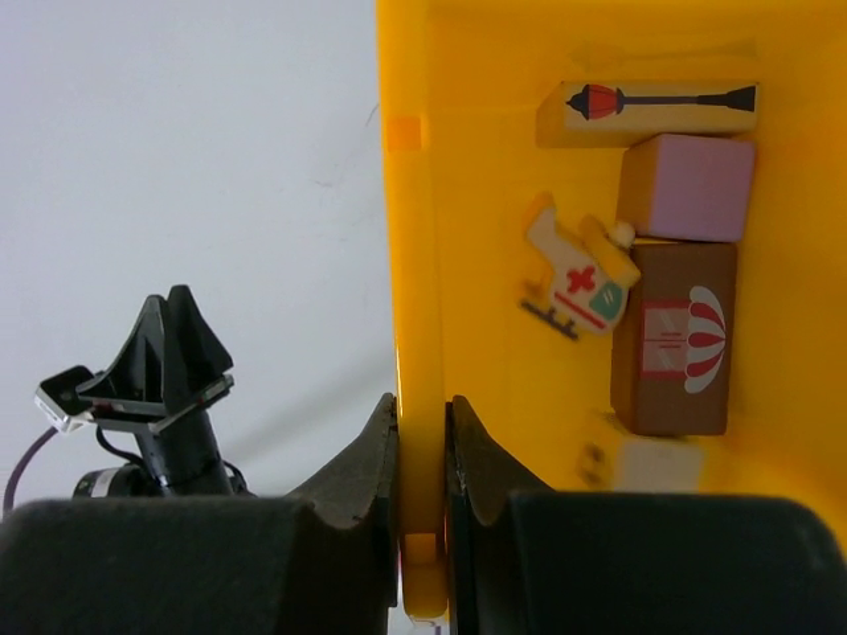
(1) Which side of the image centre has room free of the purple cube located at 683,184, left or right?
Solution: left
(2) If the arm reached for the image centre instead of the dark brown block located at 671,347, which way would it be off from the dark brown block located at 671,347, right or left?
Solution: left
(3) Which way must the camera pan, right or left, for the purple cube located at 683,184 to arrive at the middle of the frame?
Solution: right
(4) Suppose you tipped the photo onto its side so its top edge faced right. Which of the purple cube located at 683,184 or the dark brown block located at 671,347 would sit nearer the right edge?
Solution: the purple cube
